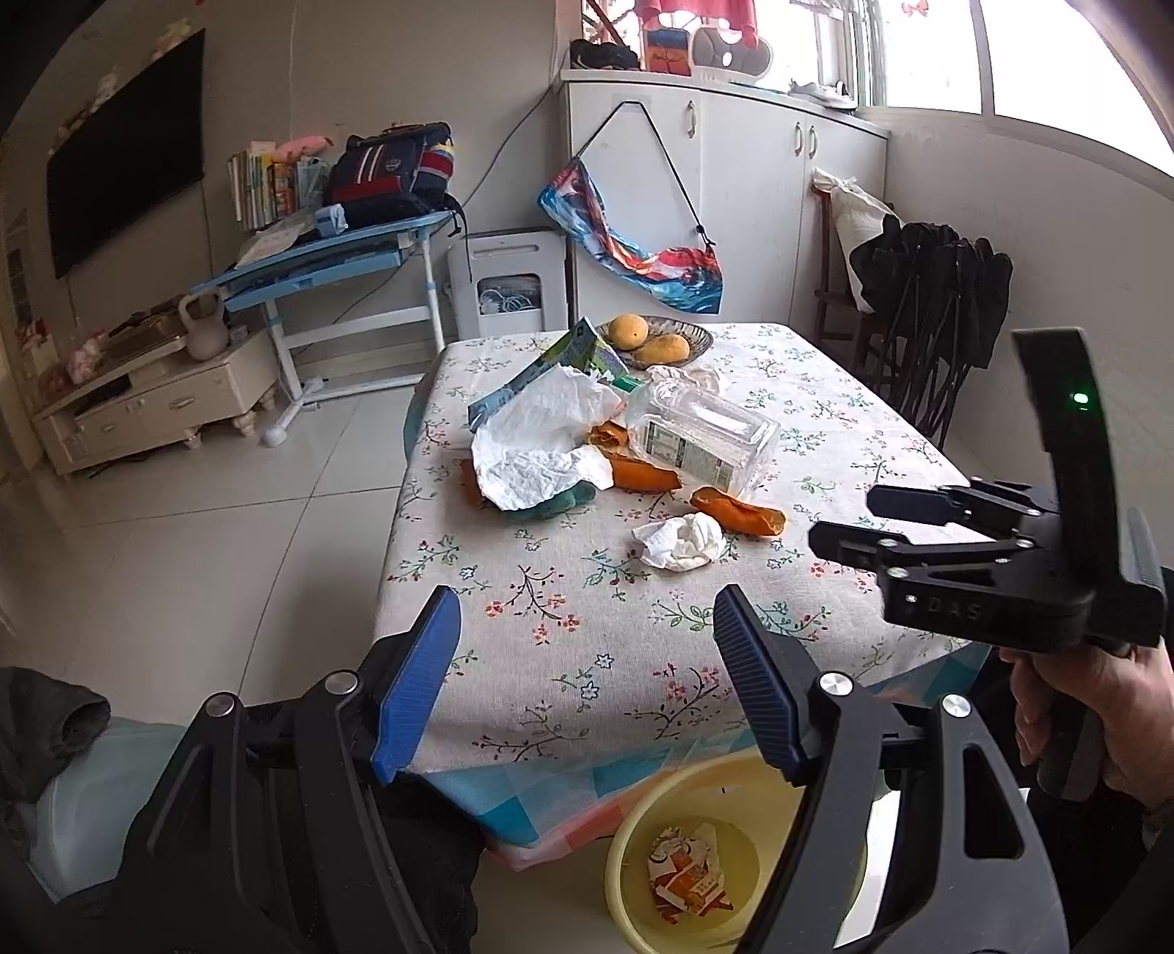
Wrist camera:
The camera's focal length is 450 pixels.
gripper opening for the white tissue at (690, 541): 1.3 inches
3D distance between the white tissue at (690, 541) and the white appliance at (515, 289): 49.2 inches
